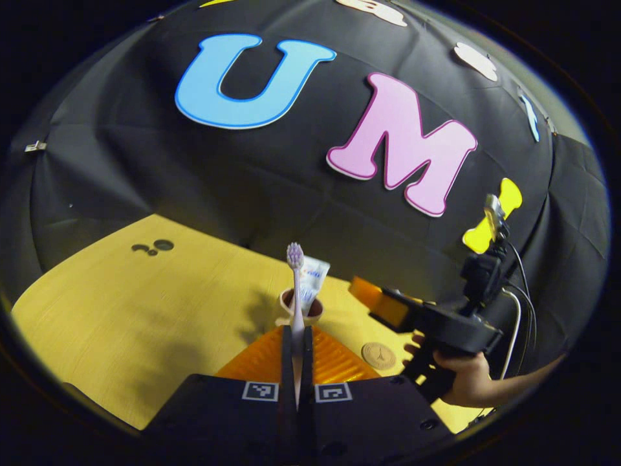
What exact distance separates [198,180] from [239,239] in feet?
0.650

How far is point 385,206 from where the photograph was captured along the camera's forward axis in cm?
46.4

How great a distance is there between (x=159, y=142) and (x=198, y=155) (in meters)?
0.118

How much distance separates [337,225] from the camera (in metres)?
0.491

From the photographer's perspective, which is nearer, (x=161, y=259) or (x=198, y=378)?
(x=198, y=378)

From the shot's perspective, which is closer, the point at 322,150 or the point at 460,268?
the point at 322,150

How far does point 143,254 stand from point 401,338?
2.055 ft

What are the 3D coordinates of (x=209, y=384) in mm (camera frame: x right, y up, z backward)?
(-39, -68, -53)

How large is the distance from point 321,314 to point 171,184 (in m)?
0.463

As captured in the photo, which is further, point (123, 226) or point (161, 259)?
point (123, 226)

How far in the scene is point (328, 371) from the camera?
7.7 centimetres

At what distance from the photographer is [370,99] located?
1.106 feet

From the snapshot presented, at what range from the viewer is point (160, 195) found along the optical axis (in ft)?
1.389

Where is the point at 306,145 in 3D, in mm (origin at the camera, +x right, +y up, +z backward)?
(-5, 202, -386)

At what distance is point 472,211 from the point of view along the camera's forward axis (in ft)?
1.547

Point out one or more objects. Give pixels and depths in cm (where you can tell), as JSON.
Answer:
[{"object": "toothbrush", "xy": [295, 285]}, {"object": "yellow wood-grain bench", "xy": [145, 304], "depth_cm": 22.9}, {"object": "cup", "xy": [315, 310], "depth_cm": 28.3}, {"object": "round coaster", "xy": [378, 355], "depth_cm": 33.4}]

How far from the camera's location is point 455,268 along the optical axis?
0.583 metres

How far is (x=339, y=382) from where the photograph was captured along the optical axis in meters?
0.067
